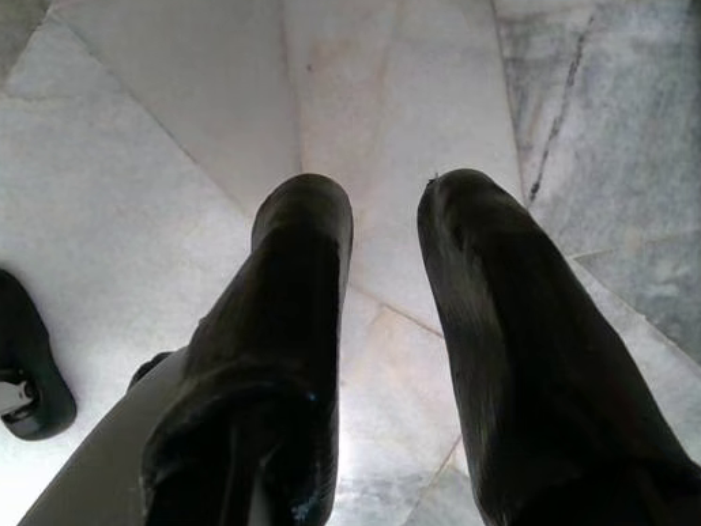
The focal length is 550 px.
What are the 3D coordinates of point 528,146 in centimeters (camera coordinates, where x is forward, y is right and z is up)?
(63.6, 21.3, 14.0)

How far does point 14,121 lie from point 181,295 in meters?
0.257

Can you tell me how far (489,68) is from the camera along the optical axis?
24.61 inches

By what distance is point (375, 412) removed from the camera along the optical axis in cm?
64.8

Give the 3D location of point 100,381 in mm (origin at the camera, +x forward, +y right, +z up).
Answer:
(624, -282, -133)

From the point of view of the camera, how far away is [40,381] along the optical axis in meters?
0.604

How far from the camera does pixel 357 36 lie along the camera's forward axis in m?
0.612

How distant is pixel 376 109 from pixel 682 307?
0.457m

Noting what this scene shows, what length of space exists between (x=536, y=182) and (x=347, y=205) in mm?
594

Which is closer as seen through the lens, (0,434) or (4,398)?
(4,398)

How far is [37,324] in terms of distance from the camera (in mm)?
613

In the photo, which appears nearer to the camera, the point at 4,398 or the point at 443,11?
the point at 4,398

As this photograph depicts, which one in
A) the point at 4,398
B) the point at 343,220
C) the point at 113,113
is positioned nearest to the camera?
the point at 343,220

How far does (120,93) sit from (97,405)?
35.1 centimetres

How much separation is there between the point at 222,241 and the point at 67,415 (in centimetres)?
26.1

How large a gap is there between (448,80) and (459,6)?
8.6 cm

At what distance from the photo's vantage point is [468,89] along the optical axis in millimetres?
626

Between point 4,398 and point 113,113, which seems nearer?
point 4,398

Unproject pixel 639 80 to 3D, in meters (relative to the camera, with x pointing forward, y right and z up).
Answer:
(0.639, 0.351, 0.222)

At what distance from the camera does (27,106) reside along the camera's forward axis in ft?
1.962

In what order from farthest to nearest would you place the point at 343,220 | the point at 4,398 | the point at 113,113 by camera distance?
the point at 113,113, the point at 4,398, the point at 343,220

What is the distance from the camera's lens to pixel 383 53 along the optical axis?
0.616 m

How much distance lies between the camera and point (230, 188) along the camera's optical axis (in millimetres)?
617
